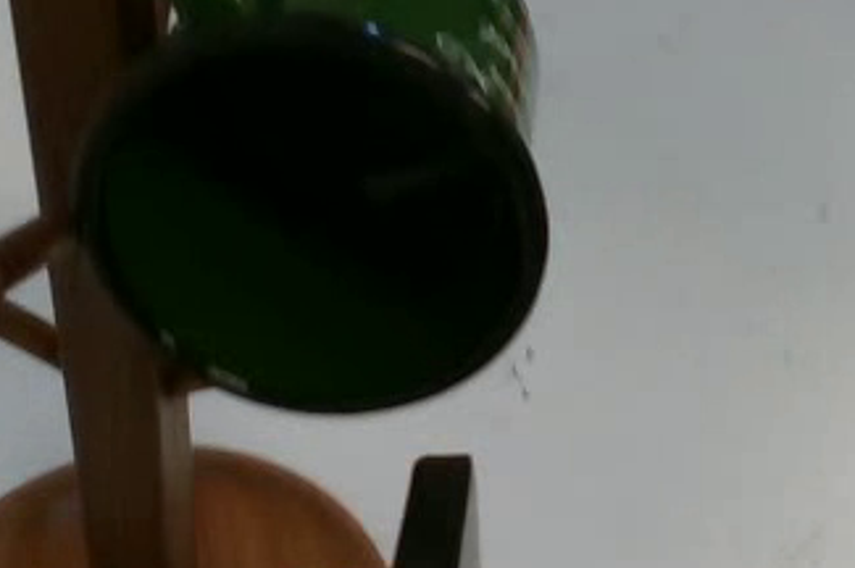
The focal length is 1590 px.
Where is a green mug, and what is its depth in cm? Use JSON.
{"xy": [311, 211], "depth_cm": 35.4}
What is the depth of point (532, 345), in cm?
60.3
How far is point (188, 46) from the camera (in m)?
0.28
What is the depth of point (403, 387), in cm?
31.8
